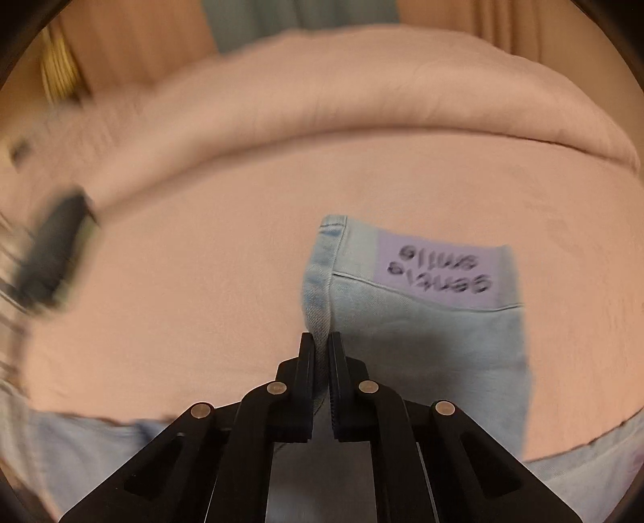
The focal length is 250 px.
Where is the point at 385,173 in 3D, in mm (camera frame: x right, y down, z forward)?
(64, -97, 226)

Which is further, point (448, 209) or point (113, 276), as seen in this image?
point (113, 276)

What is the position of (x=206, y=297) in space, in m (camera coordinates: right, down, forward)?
(-0.096, 0.021, 0.198)

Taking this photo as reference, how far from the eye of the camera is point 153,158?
302 mm

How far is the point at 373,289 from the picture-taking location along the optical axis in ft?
0.439

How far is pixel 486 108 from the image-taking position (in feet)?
0.730

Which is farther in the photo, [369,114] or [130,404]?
[369,114]

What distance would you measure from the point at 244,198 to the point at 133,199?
275 mm

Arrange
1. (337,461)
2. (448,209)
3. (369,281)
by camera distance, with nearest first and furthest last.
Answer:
1. (337,461)
2. (369,281)
3. (448,209)

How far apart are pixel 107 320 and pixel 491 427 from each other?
0.363 m

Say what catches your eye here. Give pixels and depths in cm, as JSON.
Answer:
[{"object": "pants", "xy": [423, 321], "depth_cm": 12.0}]

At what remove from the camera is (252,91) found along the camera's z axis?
262 mm

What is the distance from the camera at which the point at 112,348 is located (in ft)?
0.627

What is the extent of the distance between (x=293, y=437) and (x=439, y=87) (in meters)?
0.360

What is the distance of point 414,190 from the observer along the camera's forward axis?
0.207m

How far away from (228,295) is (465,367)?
174 millimetres

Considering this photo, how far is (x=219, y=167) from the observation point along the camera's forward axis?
31.0cm

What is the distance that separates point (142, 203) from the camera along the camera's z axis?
32.7 cm
